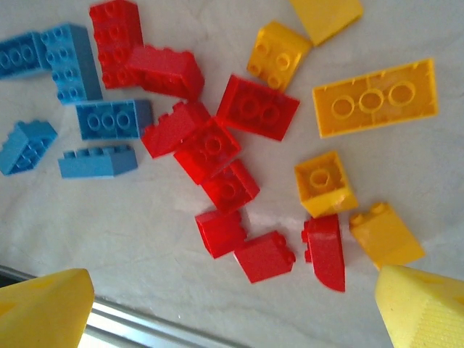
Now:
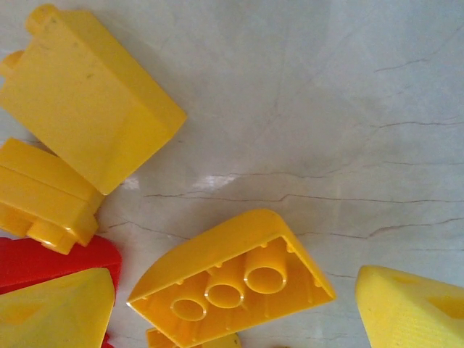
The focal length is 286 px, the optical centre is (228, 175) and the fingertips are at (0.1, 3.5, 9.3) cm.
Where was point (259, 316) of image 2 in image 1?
[381, 122]
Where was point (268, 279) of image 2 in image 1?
[402, 95]
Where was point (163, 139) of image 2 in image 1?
[353, 14]
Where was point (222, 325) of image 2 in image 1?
[357, 124]
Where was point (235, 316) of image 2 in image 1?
[367, 120]
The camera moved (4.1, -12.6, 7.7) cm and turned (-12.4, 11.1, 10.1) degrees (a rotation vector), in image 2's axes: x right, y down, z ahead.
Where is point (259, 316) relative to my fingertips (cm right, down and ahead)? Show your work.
Same point in image 1: (381, 122)
Lens distortion: small
Without the rotation = (381, 122) rotated by (12.4, -11.1, -10.1) degrees = (307, 40)
Parallax in y = 40 - 316 = -276 px
Pixels from centre = 40 - 175 = -135 px
Depth = (focal length * move down - pixels from centre * move ahead) / parallax = (286 * (-12.6) - (-135) * 7.7) / (-276) = (-3603.6 - (-1039.5)) / (-276) = -2564.1 / (-276) = 9.3 cm
Right of the camera = (x - centre x) * depth / focal length = (259 - 228) * 9.3 / 286 = 1.0 cm
Down from the camera = (y - centre y) * depth / focal length = (316 - 175) * 9.3 / 286 = 4.6 cm
From the fingertips = (right, down, depth) - fingertips = (1.0, 4.6, 9.3) - (0.1, 3.5, 9.3) = (0.9, 1.1, 0.0) cm
If I closed now, would that point be between the fingertips? maybe
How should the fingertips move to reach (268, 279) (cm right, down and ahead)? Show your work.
Same point in image 1: (402, 95)
Lens distortion: small
Without the rotation = (402, 95) rotated by (12.4, -11.1, -10.1) degrees = (324, 8)
Parallax in y = 8 - 279 = -271 px
Pixels from centre = 8 - 175 = -167 px
Depth = (focal length * move down - pixels from centre * move ahead) / parallax = (286 * (-12.6) - (-167) * 7.7) / (-271) = (-3603.6 - (-1285.9)) / (-271) = -2317.7 / (-271) = 8.6 cm
Right of the camera = (x - centre x) * depth / focal length = (268 - 228) * 8.6 / 286 = 1.2 cm
Down from the camera = (y - centre y) * depth / focal length = (279 - 175) * 8.6 / 286 = 3.1 cm
From the fingertips = (right, down, depth) - fingertips = (1.2, 3.1, 8.6) - (0.1, 3.5, 9.3) = (1.1, -0.4, -0.7) cm
If I closed now, would that point be between the fingertips? yes
